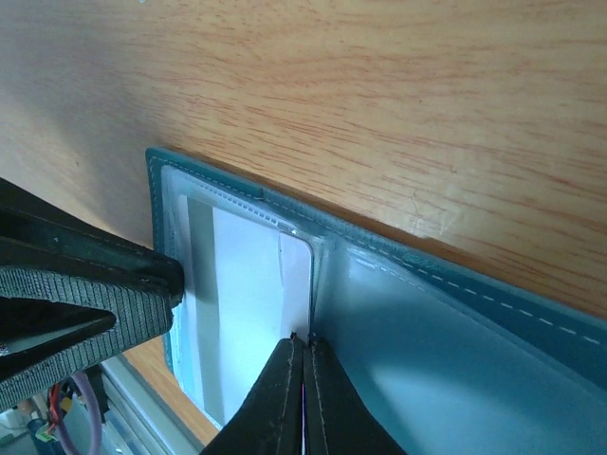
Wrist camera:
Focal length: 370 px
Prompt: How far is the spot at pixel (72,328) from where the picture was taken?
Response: 11.7 cm.

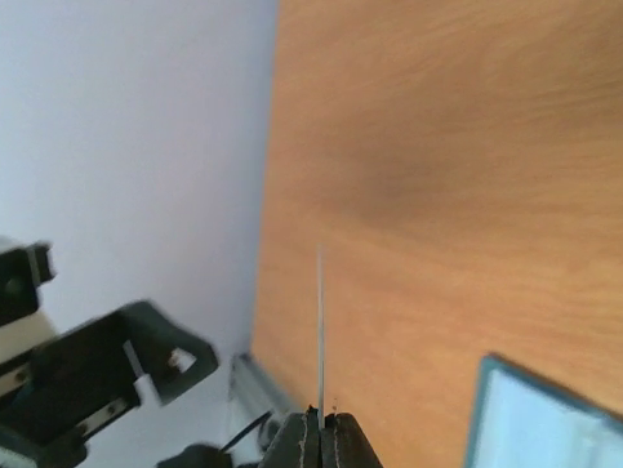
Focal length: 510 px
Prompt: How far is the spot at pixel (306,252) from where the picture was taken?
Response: 58.7 cm.

